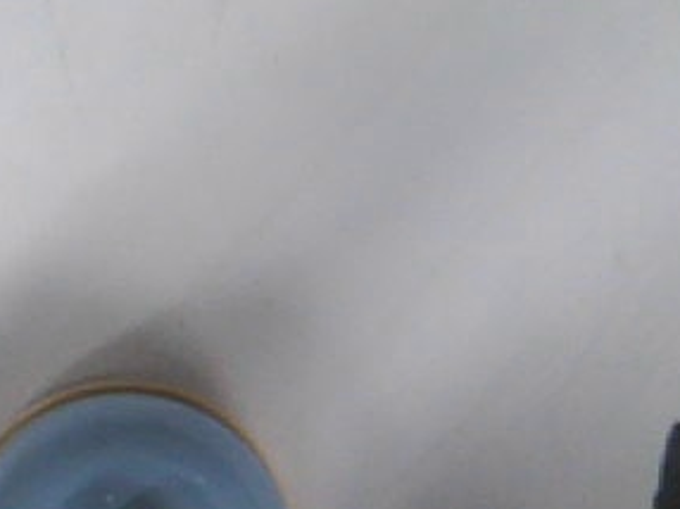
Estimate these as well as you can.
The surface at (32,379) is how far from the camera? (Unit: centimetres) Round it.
~21 centimetres

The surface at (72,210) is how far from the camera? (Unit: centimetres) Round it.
~21 centimetres

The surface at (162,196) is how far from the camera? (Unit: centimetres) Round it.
~22 centimetres

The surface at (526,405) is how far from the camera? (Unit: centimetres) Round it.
~23 centimetres

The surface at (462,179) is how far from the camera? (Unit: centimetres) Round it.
~23 centimetres

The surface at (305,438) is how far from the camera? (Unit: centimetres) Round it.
~22 centimetres

